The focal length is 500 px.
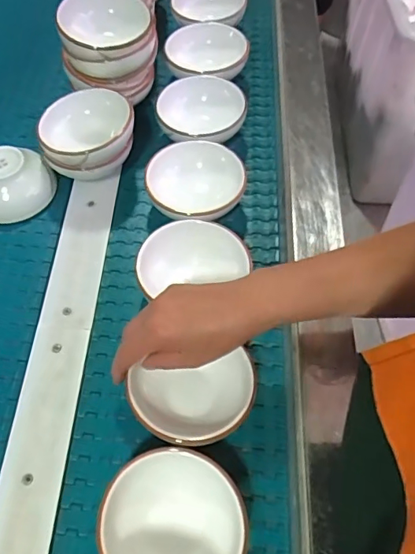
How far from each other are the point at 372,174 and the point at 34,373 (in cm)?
132.0

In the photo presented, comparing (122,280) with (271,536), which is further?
(122,280)

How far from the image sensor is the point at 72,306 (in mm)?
509

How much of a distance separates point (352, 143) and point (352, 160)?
0.224ft

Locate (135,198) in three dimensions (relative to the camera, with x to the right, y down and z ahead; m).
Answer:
(-0.089, -0.095, 0.595)

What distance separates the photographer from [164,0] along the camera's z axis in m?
0.80

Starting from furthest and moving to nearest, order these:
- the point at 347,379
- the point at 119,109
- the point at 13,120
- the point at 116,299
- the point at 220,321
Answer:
1. the point at 13,120
2. the point at 119,109
3. the point at 116,299
4. the point at 347,379
5. the point at 220,321

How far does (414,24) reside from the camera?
5.298 ft

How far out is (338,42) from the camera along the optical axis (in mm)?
2030

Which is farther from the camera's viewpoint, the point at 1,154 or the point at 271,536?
the point at 1,154

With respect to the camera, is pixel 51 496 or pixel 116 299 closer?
pixel 51 496

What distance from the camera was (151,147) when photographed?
627 mm

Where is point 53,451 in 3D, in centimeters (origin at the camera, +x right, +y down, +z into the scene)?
(-13.9, 15.6, 43.1)

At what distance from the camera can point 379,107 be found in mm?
1334

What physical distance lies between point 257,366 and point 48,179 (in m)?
0.32

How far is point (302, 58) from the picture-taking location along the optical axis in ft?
2.16

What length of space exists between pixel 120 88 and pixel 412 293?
0.41m

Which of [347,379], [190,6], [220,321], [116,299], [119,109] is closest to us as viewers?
[220,321]

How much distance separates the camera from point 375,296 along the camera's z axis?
0.40 metres

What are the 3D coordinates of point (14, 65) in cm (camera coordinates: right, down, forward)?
(-29.6, -32.2, 73.1)

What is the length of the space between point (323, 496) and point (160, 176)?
14.05 inches

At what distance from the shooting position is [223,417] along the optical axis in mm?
439

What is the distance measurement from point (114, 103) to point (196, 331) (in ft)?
1.05
